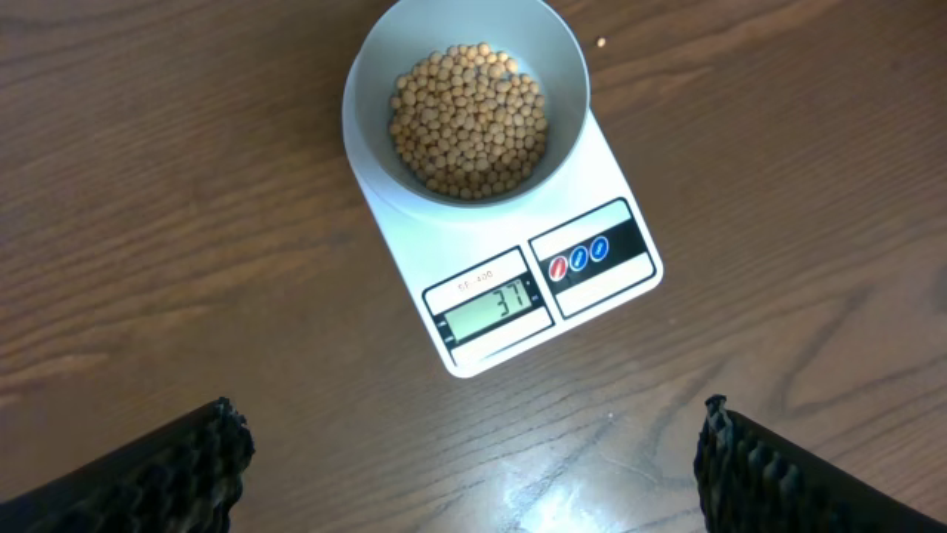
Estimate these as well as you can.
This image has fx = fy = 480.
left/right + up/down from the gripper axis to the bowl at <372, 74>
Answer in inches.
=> The sideways and vertical offset from the gripper's axis to the bowl at <372, 74> is 2.2 in left and 2.0 in up.
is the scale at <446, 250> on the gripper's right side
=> Nope.
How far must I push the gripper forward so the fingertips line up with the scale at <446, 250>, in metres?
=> Roughly 0.198 m.
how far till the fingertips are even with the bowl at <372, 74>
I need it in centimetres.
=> 20.1 cm from the fingertips.
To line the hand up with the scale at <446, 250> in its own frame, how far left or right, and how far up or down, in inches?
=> It's 0.7 in left and 1.9 in down in the gripper's frame.
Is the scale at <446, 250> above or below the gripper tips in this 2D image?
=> In the 2D image, the scale at <446, 250> is above the gripper tips.
